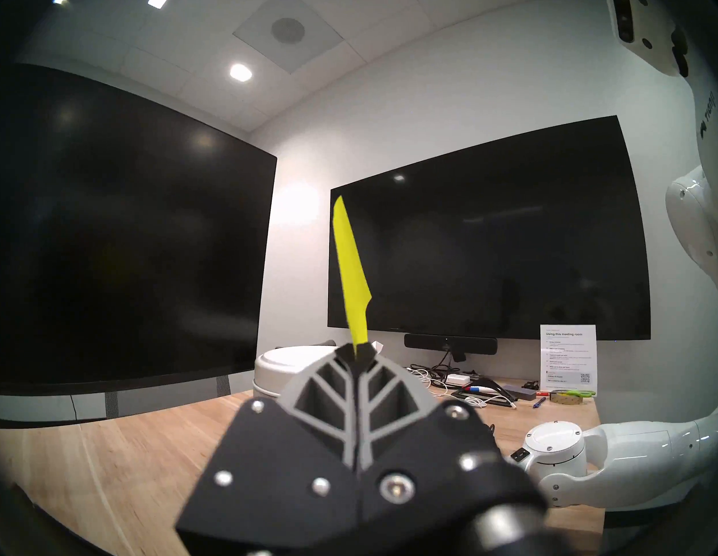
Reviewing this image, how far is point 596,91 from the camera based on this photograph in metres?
1.087

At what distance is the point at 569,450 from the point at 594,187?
121.7cm

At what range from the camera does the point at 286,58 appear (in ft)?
6.666

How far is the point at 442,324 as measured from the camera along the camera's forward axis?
1390 millimetres

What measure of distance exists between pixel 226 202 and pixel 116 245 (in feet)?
0.514

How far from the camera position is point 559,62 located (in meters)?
1.201

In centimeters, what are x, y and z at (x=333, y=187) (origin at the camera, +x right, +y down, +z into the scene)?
(-18.5, -68.1, 206.9)

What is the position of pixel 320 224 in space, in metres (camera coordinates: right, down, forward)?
(-0.291, -0.410, 2.101)

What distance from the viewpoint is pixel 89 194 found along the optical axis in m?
0.250

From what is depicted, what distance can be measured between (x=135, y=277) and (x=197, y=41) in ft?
8.368

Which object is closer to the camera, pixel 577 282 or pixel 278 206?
pixel 577 282

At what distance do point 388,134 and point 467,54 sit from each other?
0.710 m

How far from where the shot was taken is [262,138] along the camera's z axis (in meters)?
2.845

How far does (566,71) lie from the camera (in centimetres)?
117.8

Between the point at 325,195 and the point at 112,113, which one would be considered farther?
the point at 325,195

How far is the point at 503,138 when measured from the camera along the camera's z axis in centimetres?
128.7

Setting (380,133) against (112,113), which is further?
(380,133)
